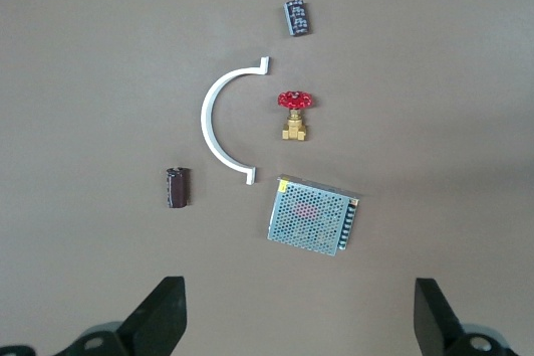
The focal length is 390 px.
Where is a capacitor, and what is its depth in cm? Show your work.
Position in the image: (178, 186)
Opposite edges: (178, 167), (178, 207)
Apparent size = 207 - 167 = 40 px
Actual size ~ 6.5 cm
Distance = focal length * actual size / apparent size = 390 * 6.5 / 40 = 63.4 cm
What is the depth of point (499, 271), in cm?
63.3
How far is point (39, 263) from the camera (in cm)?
68.1
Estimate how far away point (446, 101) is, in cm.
59.7
